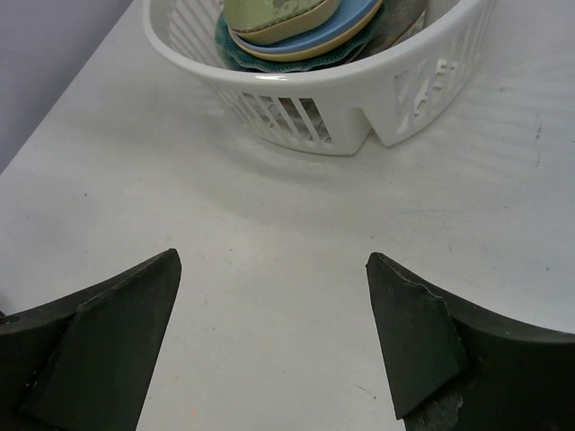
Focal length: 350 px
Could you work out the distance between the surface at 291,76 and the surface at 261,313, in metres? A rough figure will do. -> 0.24 meters
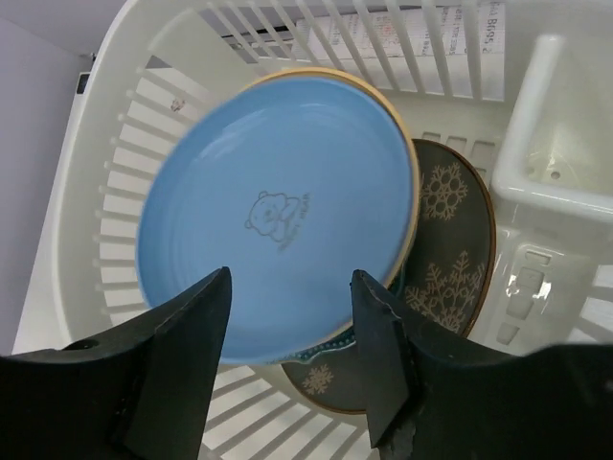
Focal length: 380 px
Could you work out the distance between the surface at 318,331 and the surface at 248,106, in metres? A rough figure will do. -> 0.17 meters
